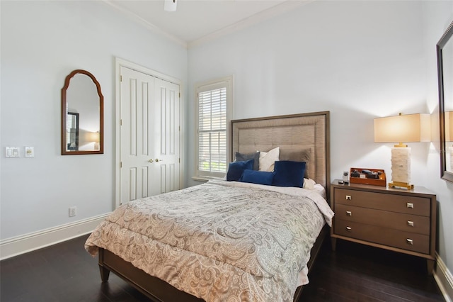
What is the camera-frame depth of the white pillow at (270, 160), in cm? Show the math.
Edge pixels: (271, 149), (271, 171)
Actual size across the view ≈ 31.9 cm
Size in pixels = 171 − 149 = 22 px
Focal length ≈ 210 px
Distance from the camera = focal length × actual size ÷ size in pixels = 210 × 31.9 ÷ 22 = 304.5 cm
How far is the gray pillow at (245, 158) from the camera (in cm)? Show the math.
Edge pixels: (235, 160), (259, 160)
Actual size across the view ≈ 37.4 cm
Size in pixels = 259 − 235 = 24 px
Distance from the camera = focal length × actual size ÷ size in pixels = 210 × 37.4 ÷ 24 = 327.2 cm
